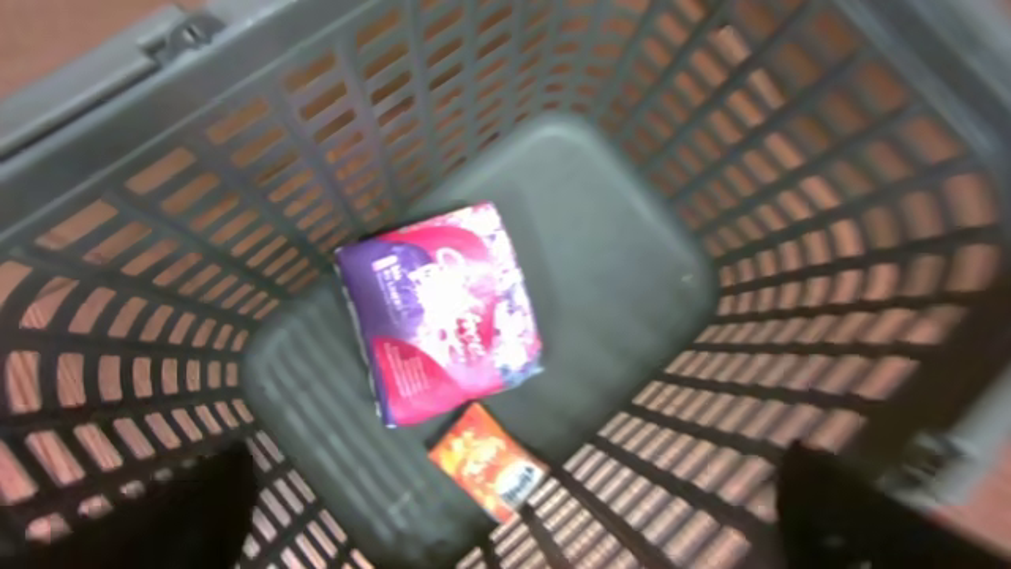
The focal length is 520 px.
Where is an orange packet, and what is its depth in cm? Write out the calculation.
Location: (479, 455)
Opposite edges: (450, 427), (526, 498)
Apparent size = sqrt((526 - 450)**2 + (498 - 427)**2) = 104 px
Actual size ~ 7.4 cm
Distance from the camera = focal length * actual size / apparent size = 520 * 7.4 / 104 = 37.0 cm
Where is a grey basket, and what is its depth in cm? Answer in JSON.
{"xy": [250, 135], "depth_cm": 22.5}
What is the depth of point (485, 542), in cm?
36.3
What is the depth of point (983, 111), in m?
0.223
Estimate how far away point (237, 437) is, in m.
0.330
